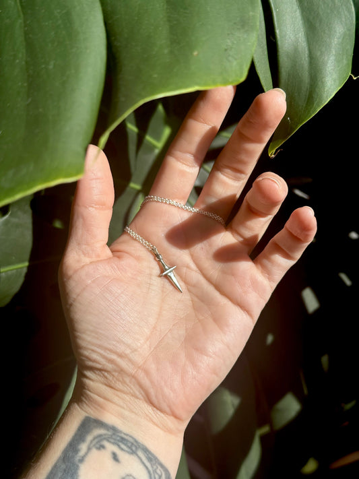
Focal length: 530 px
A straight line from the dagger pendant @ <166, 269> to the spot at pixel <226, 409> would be 13 cm long.
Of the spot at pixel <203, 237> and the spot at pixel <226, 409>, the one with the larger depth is the spot at pixel <226, 409>.
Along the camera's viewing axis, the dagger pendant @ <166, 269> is 30 cm out.
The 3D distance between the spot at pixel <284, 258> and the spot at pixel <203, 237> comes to 5 cm.
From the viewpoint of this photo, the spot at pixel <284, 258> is 29 cm away.
